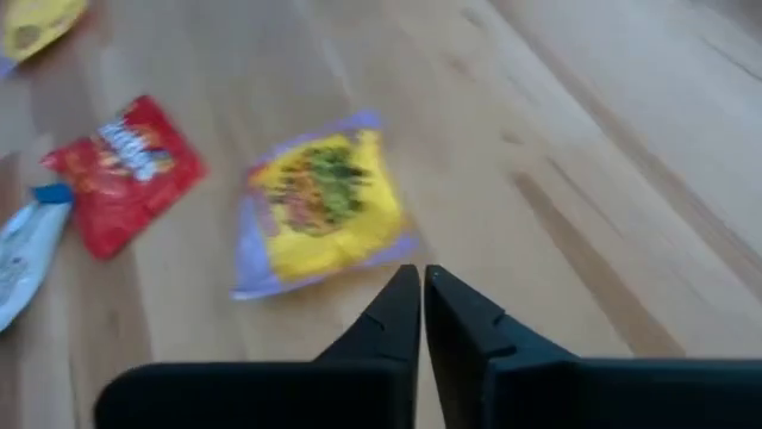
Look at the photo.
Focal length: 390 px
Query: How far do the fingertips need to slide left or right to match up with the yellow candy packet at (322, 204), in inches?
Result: left: 1.5
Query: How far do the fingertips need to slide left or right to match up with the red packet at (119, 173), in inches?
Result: left: 6.1
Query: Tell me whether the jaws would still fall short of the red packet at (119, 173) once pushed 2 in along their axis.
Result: Yes.
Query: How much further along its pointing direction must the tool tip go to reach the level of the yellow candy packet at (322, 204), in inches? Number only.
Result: 2.2
